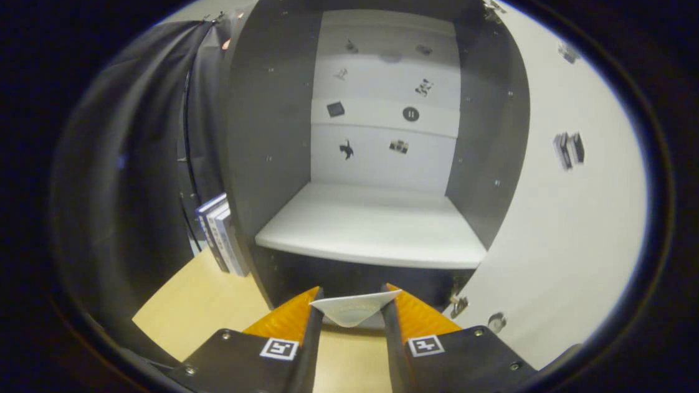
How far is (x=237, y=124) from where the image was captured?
20.1cm

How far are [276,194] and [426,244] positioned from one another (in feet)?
0.843

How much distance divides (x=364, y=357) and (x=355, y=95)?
67.2 centimetres

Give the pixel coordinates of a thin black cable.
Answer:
(186,127)

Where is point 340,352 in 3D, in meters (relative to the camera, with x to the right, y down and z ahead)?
(-0.022, 0.376, 0.311)

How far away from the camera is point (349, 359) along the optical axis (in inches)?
11.47

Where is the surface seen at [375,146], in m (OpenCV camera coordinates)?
(0.062, -0.139, 0.471)

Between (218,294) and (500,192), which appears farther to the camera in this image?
(218,294)

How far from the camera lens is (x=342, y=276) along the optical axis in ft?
1.370

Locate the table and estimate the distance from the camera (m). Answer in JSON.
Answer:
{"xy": [199, 303], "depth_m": 0.379}

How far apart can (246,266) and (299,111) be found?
503 mm

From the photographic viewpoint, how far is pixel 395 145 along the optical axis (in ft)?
1.524

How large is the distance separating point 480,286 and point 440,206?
225mm

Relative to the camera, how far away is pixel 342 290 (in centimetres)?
38.2

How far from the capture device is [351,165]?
0.499m

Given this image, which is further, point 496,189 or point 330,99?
point 330,99

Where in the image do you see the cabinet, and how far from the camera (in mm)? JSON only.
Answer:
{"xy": [261, 134], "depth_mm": 261}

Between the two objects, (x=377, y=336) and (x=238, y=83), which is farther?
(x=377, y=336)

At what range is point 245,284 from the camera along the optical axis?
482mm

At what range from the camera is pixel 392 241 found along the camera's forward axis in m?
0.276
